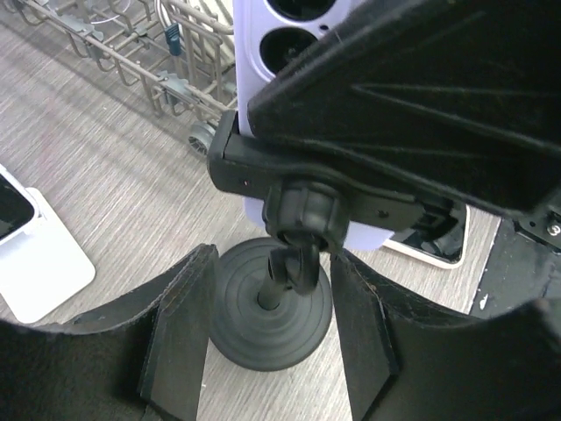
Out of the spot at (74,59) and the spot at (380,143), closest to the camera is the spot at (380,143).
The nearer to the camera, of the spot at (297,61) and the spot at (103,147), is the spot at (297,61).
In the real scene, the spot at (472,86) and the spot at (103,147) are separated by 0.344 meters, point to point.
The estimated depth of the spot at (329,338) from the camera is 0.293 meters.
